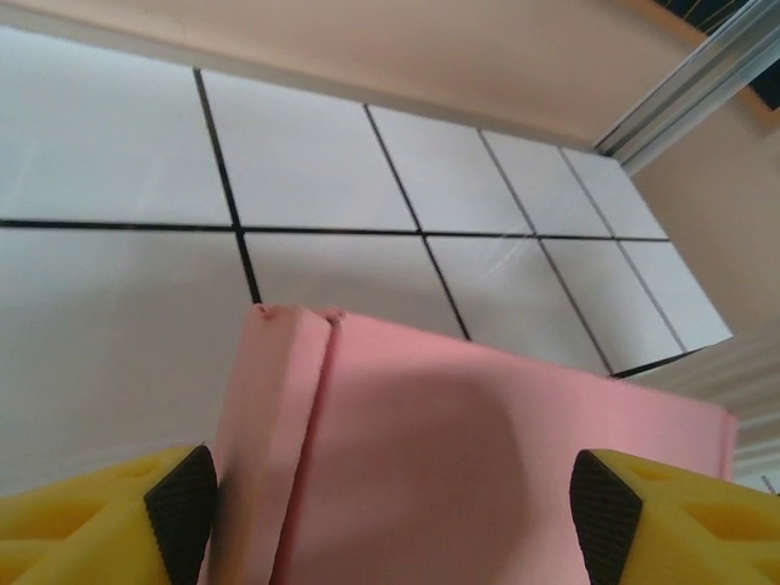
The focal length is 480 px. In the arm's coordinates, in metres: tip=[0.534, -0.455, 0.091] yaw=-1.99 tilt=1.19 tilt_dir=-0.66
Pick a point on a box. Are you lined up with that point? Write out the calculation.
Box: pixel (463, 463)
Spot straight below the gripper: (394, 470)
Offset right in the image ~ 0.016 m
Offset up in the image ~ 0.004 m
Image right, in the arm's axes = (cos(yaw), sin(yaw)) = (cos(-1.99), sin(-1.99)) = (-0.407, -0.913)
Image up, in the arm's axes = (-sin(yaw), cos(yaw)) = (0.913, -0.407)
Move = offset right * image right + offset up * image up = 0.016 * (-0.407, -0.913) + 0.004 * (0.913, -0.407) = (-0.003, -0.016) m
Target = tip + move = (0.534, -0.455) + (-0.003, -0.016) = (0.531, -0.471) m
Length of the move = sqrt((-0.003)**2 + (-0.016)**2) = 0.016 m
Lined up (within 0.02 m)? 0.016 < 0.02, so yes
